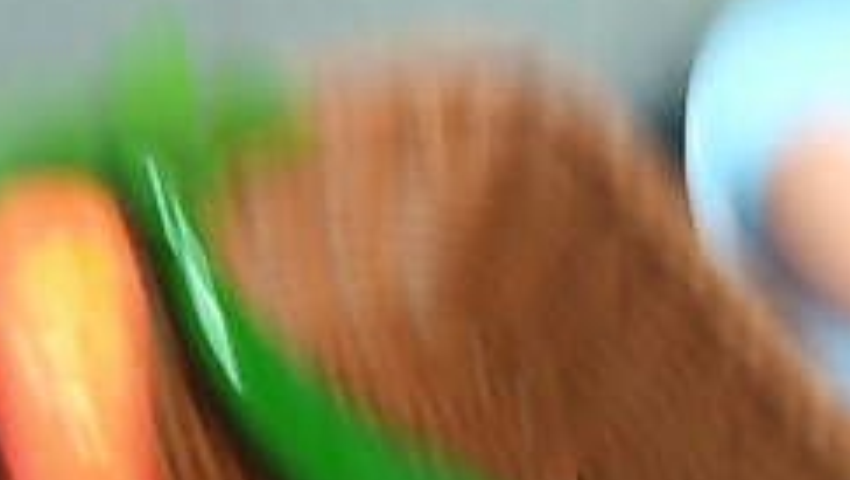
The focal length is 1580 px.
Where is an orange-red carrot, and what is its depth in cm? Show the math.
Pixel: (50, 292)
Edges: (0, 450), (151, 418)
Size in the image = sqrt((151 - 0)^2 + (450 - 418)^2) = 154 px
Physical size ≈ 3.0 cm
Distance = focal length * physical size / size in the image = 1580 * 3.0 / 154 = 30.8 cm
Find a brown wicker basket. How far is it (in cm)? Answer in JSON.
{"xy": [477, 250], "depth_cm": 39.2}
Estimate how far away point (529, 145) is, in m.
0.380
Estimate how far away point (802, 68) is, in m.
0.477
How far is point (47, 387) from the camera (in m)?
0.306
